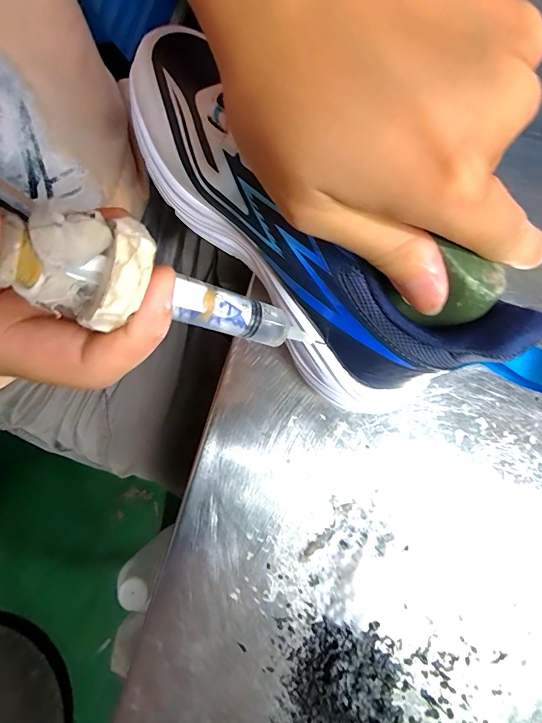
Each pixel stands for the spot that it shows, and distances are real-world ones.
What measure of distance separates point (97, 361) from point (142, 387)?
304 mm

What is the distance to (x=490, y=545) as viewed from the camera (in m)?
0.230

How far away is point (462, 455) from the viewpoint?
23.6cm

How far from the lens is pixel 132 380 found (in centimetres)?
41.2

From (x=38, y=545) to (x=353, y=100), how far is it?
129.9 centimetres

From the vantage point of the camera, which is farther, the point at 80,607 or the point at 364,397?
the point at 80,607

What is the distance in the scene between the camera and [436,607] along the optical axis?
22.9 centimetres

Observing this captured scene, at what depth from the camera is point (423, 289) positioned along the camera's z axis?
13.2 cm

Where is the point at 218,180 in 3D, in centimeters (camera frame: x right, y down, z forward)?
(-2.5, -8.5, 17.9)

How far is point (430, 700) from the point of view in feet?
0.729

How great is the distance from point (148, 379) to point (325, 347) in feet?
0.917

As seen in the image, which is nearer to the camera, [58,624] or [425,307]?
[425,307]

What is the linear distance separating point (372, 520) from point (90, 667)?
3.347 feet

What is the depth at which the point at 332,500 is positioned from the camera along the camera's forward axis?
0.779ft

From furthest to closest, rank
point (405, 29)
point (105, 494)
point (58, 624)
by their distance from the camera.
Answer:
point (105, 494)
point (58, 624)
point (405, 29)

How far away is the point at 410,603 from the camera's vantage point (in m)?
0.229

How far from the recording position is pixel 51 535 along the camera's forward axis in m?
1.119

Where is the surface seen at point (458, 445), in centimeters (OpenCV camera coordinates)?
(11.3, 5.0, 23.7)

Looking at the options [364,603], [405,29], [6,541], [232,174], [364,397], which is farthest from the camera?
[6,541]

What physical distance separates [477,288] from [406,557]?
0.546ft

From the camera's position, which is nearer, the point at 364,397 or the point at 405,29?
the point at 405,29

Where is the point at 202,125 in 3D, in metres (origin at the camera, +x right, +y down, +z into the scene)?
(-0.031, -0.108, 0.172)

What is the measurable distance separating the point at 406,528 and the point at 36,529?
1.188 m
